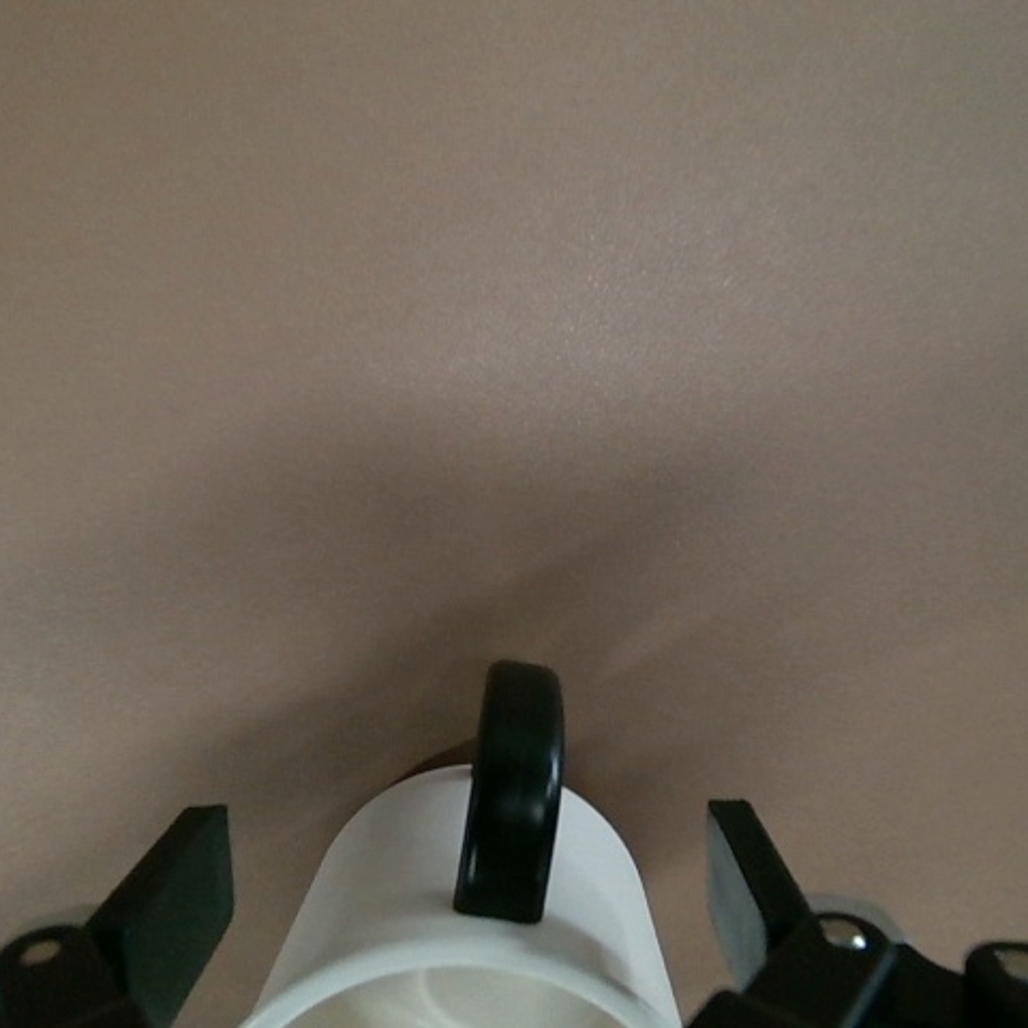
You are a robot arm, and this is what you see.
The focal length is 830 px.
The estimate for the length of the dark loop handle is 0.048 metres.
The actual distance between the mug at x=478, y=900 and the dark loop handle at x=521, y=748 is close to 0.028 metres.
A gripper closing on the dark loop handle needs an opening of about 0.016 metres.
The depth at the dark loop handle is 0.152 metres.
